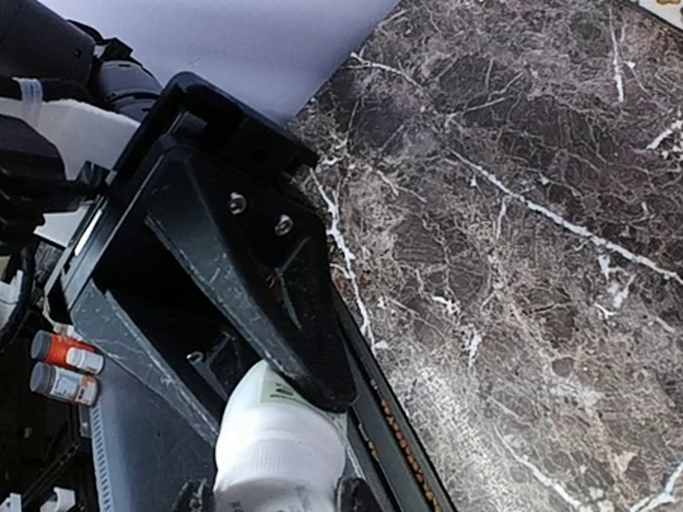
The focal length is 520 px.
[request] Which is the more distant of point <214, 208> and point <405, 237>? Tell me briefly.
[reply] I'd go with point <405, 237>.
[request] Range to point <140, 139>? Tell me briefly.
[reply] It's 15.0cm away.
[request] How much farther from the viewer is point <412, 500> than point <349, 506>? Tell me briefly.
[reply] That's about 30.3cm.
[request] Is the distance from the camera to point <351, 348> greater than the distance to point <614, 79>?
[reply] Yes
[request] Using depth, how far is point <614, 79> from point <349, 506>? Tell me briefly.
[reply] Best guess: 45.2cm.
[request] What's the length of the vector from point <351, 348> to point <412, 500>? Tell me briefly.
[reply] The distance is about 16.2cm.
